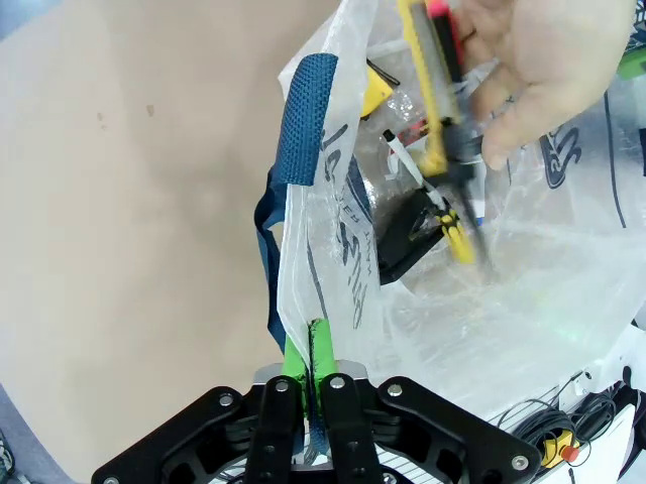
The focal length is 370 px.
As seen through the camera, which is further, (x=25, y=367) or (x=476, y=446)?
(x=25, y=367)

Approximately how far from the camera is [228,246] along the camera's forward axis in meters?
0.36

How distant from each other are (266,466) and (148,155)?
33.9cm

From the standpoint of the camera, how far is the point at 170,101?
328 millimetres

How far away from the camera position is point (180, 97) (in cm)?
32.9

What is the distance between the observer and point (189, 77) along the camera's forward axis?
32.7 cm

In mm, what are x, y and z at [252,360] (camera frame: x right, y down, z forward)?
(-77, 125, 384)

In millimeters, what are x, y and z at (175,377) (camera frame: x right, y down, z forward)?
(-167, 148, 373)

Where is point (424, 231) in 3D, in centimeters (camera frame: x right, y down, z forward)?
(9.2, -1.4, 32.1)

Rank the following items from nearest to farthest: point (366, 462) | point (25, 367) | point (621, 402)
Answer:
point (366, 462) < point (25, 367) < point (621, 402)

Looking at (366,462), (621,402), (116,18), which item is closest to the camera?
(366,462)

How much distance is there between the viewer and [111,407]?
1.200 feet

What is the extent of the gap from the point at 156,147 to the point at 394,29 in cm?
27.3

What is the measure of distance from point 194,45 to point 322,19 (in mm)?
137

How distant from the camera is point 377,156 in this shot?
1.115 feet

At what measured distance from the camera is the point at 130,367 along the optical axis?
0.36m

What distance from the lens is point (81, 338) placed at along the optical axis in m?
0.35

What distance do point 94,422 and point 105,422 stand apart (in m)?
0.02

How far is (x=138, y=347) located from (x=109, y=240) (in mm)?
122

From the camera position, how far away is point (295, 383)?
0.345 feet

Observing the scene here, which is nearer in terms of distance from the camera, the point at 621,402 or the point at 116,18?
the point at 116,18

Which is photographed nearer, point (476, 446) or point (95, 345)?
point (476, 446)

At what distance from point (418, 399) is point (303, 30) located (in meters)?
0.36
